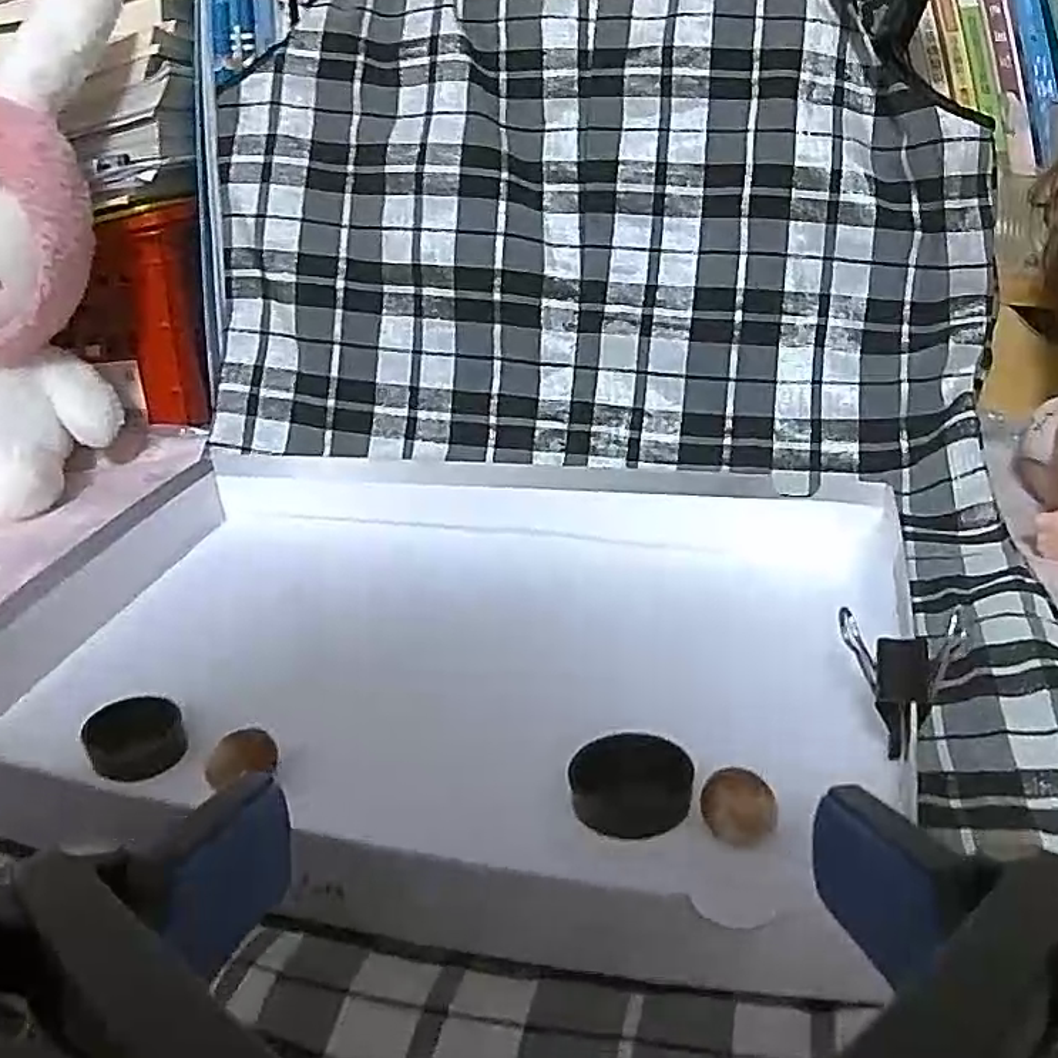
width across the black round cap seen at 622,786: 33 mm.
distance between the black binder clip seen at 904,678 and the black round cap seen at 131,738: 234 mm.
